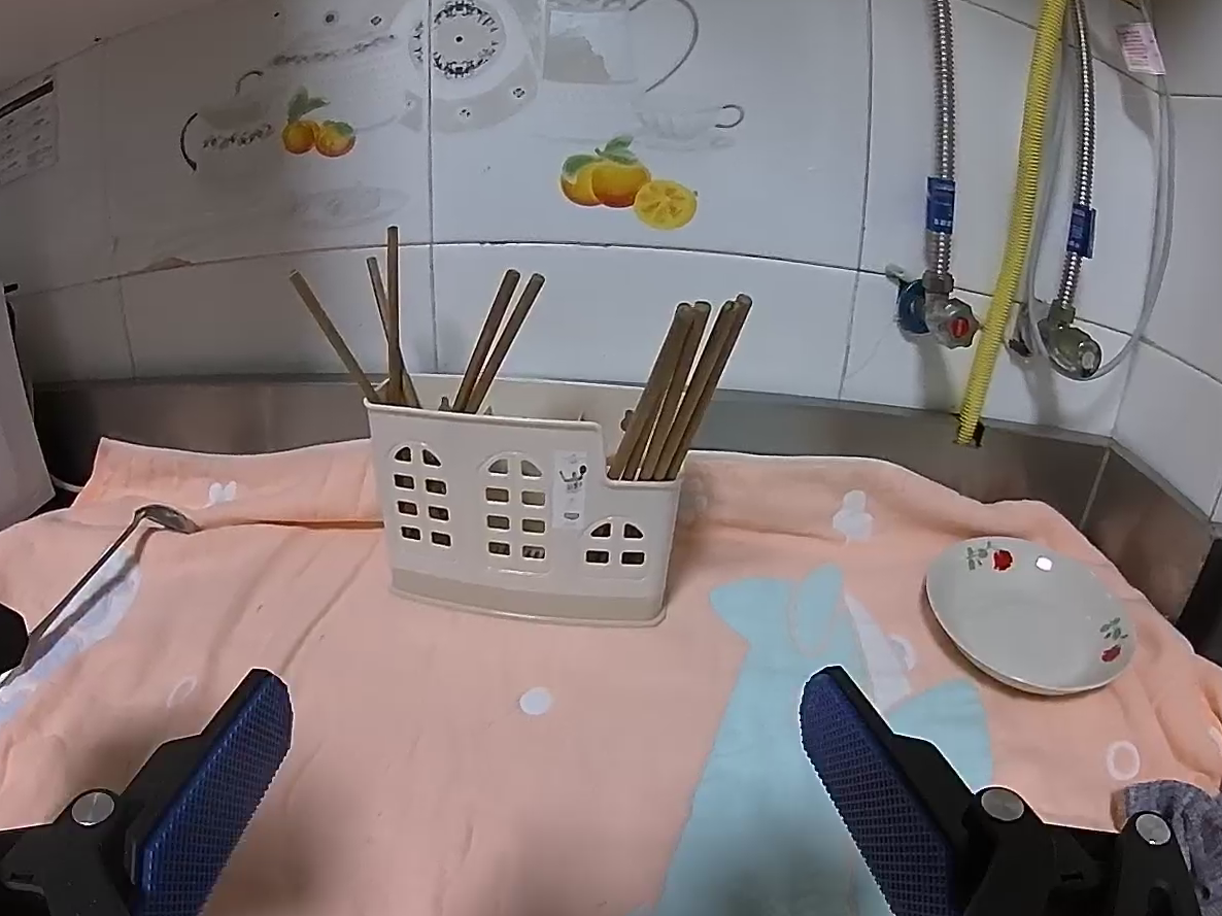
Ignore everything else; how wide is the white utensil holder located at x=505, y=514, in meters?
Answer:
approx. 0.189 meters
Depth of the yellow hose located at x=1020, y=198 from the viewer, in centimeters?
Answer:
approx. 33.4 centimeters
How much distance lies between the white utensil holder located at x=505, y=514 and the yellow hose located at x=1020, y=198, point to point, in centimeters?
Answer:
approx. 45.1 centimeters
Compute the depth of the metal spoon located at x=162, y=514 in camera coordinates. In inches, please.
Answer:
approx. 18.1 inches
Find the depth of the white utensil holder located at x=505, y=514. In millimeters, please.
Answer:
approx. 383 millimeters
